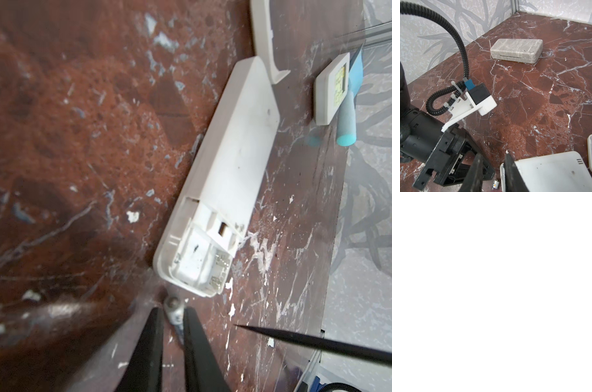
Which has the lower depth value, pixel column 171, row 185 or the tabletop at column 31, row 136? The nearer one is the tabletop at column 31, row 136.
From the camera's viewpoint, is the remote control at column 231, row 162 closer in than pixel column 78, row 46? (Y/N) N
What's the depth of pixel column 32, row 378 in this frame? It's about 2.6in away.
